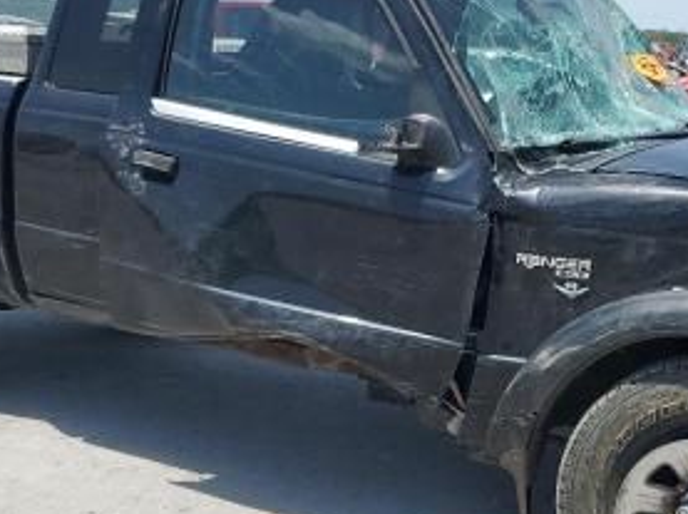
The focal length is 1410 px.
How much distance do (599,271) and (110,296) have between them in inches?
73.4

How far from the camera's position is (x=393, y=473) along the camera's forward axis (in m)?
5.32

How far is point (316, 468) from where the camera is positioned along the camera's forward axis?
5363 millimetres

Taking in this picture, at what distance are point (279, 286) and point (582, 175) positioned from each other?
3.52 feet

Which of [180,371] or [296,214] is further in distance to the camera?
[180,371]

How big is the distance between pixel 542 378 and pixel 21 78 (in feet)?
8.17

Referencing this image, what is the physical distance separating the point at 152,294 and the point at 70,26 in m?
1.07

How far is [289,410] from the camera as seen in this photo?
609 cm

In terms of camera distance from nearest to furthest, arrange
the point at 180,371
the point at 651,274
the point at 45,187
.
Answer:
the point at 651,274 < the point at 45,187 < the point at 180,371

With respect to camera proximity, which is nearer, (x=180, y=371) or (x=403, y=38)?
(x=403, y=38)

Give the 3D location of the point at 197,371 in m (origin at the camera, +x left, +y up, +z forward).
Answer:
(0.69, -0.54, 6.72)

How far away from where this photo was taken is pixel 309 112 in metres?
4.56

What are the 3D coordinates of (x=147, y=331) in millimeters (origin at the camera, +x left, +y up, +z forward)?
(676, -259, 4924)

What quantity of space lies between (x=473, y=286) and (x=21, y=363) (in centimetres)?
332

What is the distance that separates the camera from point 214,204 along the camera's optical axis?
15.2ft

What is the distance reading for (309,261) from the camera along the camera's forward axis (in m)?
4.47

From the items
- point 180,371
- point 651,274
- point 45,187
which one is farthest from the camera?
point 180,371

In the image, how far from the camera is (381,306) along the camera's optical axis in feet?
14.2

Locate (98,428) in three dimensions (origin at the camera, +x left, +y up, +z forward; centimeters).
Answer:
(101, -71, 587)

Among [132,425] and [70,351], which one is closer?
[132,425]

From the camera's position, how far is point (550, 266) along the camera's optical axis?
13.3ft

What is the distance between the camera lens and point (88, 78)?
5102 mm

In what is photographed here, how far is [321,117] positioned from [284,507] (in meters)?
1.39
